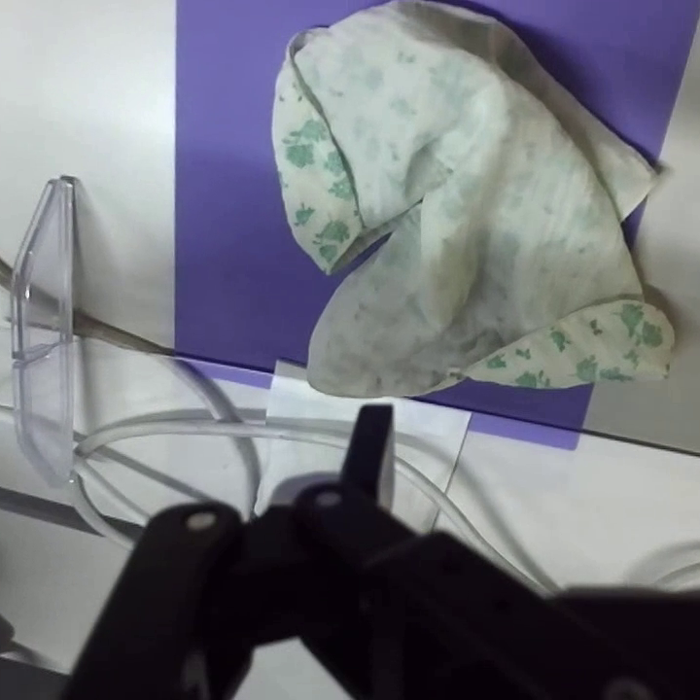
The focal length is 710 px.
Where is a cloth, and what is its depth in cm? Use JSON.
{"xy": [440, 149], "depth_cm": 33.0}
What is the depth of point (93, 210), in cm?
41.8
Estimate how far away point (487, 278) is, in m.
0.396
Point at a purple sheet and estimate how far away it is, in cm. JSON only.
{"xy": [610, 45], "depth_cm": 35.6}
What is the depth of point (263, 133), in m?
0.389
